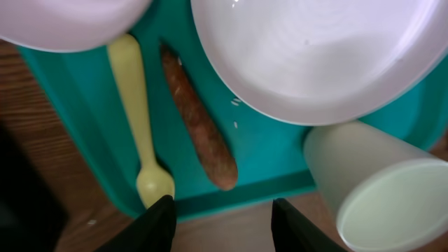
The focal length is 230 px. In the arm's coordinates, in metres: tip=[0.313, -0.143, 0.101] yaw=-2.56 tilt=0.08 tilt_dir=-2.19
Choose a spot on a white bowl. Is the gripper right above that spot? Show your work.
White bowl: pixel (316, 59)
Going straight down, the gripper lands at: (215, 122)
Gap right in the picture ≈ 0.076 m
Gap up in the picture ≈ 0.047 m
Picture right, in the arm's axes = (cos(yaw), sin(yaw)) = (cos(-2.56), sin(-2.56)) = (-0.836, -0.549)
Picture up, in the arm's axes = (-sin(yaw), cos(yaw)) = (0.549, -0.836)
Move = gap right × picture right + gap up × picture up = 0.076 × (-0.836, -0.549) + 0.047 × (0.549, -0.836) = (-0.038, -0.081) m
Goal = tip + move = (0.313, -0.143) + (-0.038, -0.081) = (0.275, -0.224) m
Length of the move = √((-0.038)² + (-0.081)²) = 0.089 m
Lined up (within 0.02 m)? 0.089 ≥ 0.02, so no
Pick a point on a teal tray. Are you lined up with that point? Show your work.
Teal tray: pixel (73, 74)
Going straight down, the gripper lands at: (215, 122)
Gap right in the picture ≈ -0.103 m
Gap up in the picture ≈ 0.035 m
Picture right, in the arm's axes = (cos(yaw), sin(yaw)) = (cos(-2.56), sin(-2.56)) = (-0.836, -0.549)
Picture up, in the arm's axes = (-sin(yaw), cos(yaw)) = (0.549, -0.836)
Move = gap right × picture right + gap up × picture up = -0.103 × (-0.836, -0.549) + 0.035 × (0.549, -0.836) = (0.105, 0.027) m
Goal = tip + move = (0.313, -0.143) + (0.105, 0.027) = (0.418, -0.116) m
Length of the move = √(0.105² + 0.027²) = 0.108 m
Lined up (within 0.02 m)? 0.108 ≥ 0.02, so no
